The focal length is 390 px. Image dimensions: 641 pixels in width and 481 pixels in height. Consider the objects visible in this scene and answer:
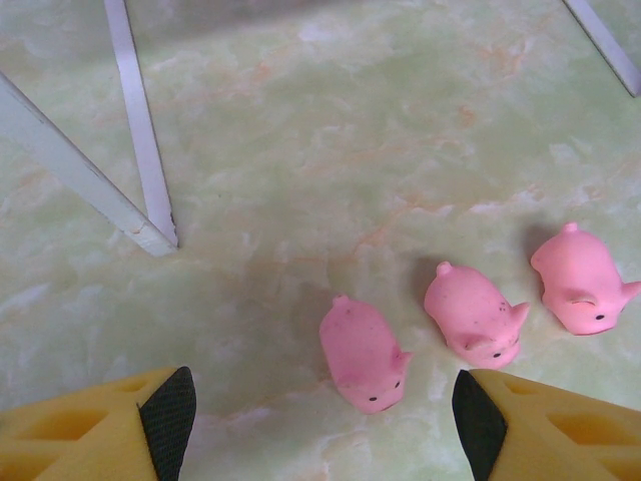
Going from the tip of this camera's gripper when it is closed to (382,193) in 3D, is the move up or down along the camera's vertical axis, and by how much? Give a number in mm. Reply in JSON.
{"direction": "up", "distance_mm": 54}

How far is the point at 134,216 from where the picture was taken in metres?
0.151

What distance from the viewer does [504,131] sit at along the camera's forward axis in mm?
221

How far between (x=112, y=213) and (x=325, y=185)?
0.103 m

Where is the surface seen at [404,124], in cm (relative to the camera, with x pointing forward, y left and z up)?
(22.2, -4.7, 6.5)

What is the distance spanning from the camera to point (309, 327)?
7.22 inches

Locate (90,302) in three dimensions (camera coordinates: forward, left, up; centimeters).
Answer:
(18.6, 11.0, -3.0)

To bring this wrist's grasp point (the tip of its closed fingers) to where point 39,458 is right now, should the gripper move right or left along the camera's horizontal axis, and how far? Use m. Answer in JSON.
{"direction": "left", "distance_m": 0.042}

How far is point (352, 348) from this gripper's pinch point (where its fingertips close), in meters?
0.064

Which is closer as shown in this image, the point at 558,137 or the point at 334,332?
the point at 334,332

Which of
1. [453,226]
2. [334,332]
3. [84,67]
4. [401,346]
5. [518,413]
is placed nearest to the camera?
[518,413]

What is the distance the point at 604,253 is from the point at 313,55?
187mm

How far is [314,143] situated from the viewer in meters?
0.217

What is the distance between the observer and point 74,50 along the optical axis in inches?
9.37

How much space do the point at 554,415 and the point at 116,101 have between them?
249mm

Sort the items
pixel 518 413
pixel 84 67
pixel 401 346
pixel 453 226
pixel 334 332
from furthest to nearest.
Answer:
pixel 84 67 > pixel 453 226 > pixel 401 346 > pixel 334 332 > pixel 518 413

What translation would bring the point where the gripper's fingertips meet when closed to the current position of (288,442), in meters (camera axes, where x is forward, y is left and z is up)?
(0.072, 0.015, -0.057)

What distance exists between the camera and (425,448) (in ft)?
0.547

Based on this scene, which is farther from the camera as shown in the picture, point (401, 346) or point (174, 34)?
point (174, 34)

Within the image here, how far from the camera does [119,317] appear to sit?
184mm

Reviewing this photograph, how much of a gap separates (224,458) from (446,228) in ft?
0.484

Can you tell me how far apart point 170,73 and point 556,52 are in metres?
0.236

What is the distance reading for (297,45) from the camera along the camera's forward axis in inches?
9.47

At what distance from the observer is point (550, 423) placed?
63mm

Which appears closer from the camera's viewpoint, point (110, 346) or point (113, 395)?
point (113, 395)

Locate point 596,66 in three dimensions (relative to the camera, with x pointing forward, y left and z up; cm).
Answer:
(23.7, -16.8, 10.5)

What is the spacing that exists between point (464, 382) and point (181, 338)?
0.134 metres
